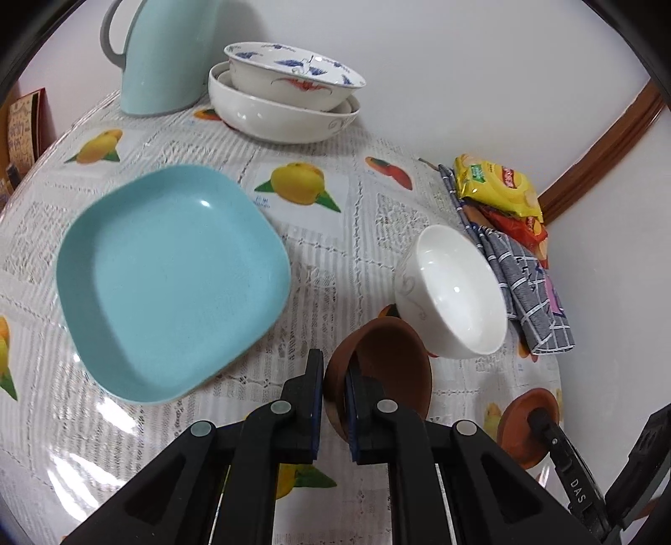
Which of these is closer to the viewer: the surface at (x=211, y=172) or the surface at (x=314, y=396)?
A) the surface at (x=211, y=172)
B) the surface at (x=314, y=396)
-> B
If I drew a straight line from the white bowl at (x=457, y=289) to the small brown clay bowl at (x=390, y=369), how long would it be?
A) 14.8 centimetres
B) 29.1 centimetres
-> A
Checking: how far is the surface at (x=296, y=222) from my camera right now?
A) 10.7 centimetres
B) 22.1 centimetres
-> B
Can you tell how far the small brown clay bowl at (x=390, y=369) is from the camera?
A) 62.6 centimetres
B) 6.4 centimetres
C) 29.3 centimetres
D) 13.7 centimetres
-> D
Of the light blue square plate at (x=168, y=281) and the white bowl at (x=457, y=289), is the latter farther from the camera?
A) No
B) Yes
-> B
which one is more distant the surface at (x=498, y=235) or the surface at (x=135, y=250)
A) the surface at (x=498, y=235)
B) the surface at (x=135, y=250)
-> A
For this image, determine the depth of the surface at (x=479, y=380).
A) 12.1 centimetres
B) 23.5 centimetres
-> B
